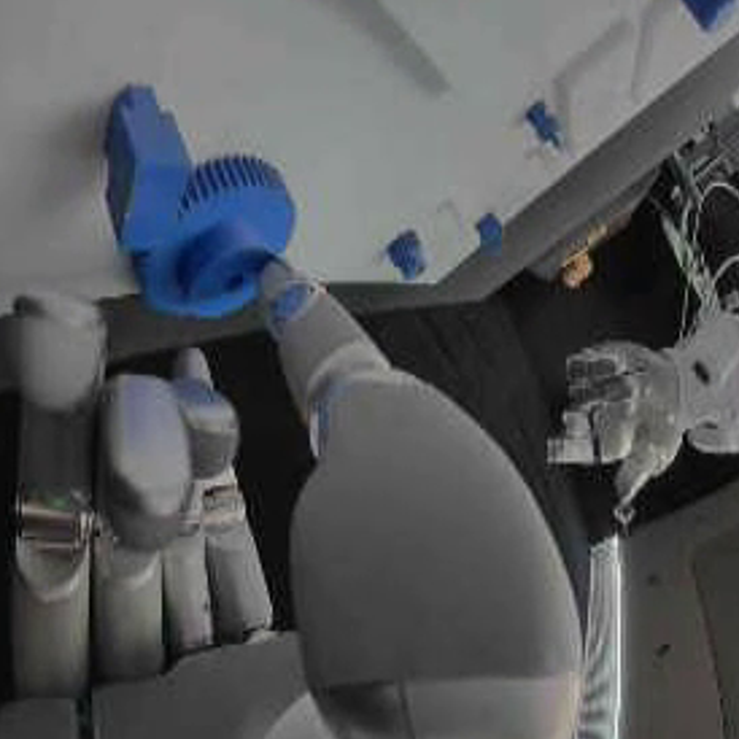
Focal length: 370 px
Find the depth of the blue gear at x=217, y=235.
10.5 centimeters

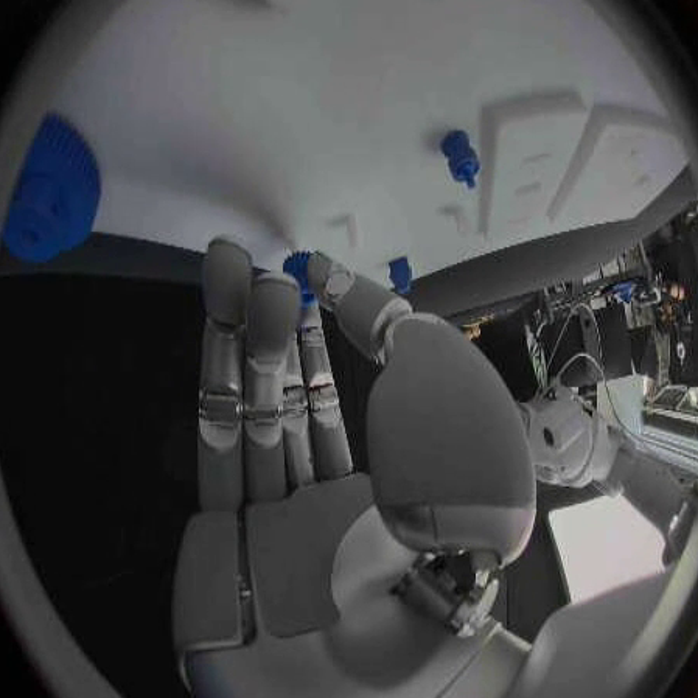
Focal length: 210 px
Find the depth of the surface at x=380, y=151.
7.7 centimeters

